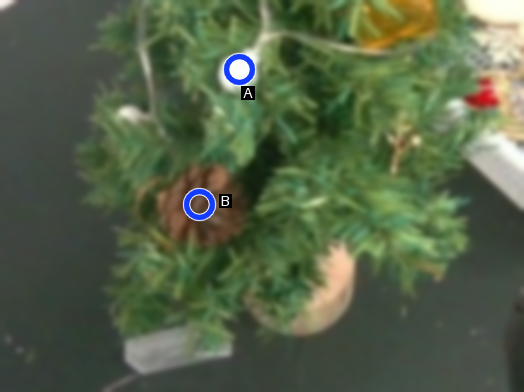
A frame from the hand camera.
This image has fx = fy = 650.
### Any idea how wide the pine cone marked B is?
4.2 centimeters

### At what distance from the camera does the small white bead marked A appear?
25.6 centimeters

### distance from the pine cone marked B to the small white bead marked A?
8.0 centimeters

